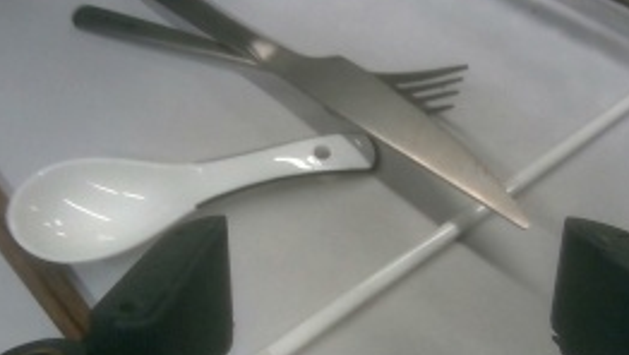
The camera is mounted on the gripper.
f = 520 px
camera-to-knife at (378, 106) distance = 19 cm
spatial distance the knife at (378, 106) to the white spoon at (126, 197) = 10 cm
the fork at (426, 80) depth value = 21 cm
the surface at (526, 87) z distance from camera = 20 cm
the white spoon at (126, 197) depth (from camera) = 20 cm
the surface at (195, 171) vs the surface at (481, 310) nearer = the surface at (481, 310)
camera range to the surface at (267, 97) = 22 cm
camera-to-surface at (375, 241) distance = 19 cm
